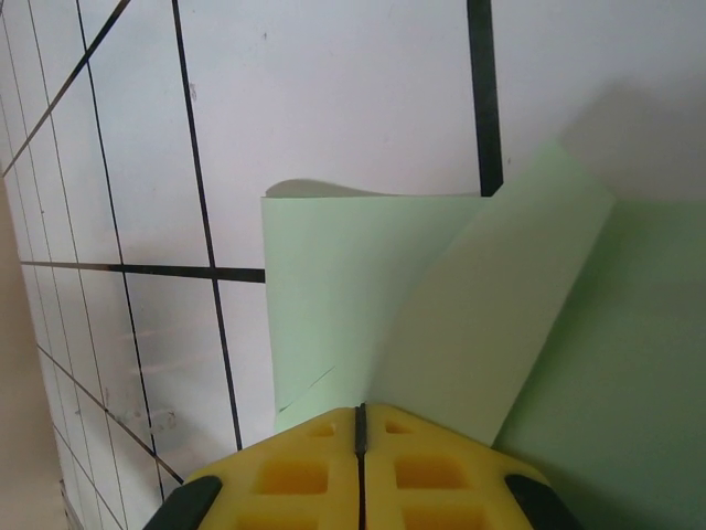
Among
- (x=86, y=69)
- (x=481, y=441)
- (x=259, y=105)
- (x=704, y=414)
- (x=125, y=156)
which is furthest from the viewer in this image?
(x=86, y=69)

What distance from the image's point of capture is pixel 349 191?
9.0 centimetres

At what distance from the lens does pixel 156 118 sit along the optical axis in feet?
0.509

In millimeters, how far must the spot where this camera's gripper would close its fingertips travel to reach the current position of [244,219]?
65

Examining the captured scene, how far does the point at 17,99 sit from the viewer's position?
35.5cm

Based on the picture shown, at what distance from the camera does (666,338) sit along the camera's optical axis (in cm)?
5.3

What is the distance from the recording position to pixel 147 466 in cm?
24.2

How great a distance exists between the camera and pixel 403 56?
0.075m

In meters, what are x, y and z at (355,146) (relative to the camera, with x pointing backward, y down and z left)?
(-0.086, -0.024, -0.001)

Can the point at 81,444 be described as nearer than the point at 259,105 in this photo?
No

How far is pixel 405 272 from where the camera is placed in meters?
0.081

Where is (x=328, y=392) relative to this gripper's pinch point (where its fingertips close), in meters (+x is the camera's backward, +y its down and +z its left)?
(-0.010, -0.005, 0.008)

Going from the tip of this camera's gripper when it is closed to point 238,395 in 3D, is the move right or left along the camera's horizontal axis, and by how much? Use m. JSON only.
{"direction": "left", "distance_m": 0.040}

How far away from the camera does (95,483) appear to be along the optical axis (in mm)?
383

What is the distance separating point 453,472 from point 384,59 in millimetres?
71

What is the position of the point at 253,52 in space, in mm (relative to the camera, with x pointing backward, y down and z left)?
(-106, -53, 24)

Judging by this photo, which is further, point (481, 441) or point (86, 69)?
point (86, 69)

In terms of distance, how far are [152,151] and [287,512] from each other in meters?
0.145

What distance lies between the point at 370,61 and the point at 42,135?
321mm

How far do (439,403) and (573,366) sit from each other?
0.026 m

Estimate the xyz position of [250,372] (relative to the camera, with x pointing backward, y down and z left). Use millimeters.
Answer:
(-134, 32, 31)

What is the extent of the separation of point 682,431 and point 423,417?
1.62 inches

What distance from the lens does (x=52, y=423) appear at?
1.824ft

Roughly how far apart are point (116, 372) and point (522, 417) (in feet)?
0.838

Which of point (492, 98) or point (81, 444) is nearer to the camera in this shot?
point (492, 98)

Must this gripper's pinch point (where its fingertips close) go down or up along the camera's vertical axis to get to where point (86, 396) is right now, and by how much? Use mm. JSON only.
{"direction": "down", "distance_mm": 66}

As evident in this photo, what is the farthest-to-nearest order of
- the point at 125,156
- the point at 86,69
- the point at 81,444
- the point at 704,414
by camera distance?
the point at 81,444 > the point at 86,69 > the point at 125,156 > the point at 704,414
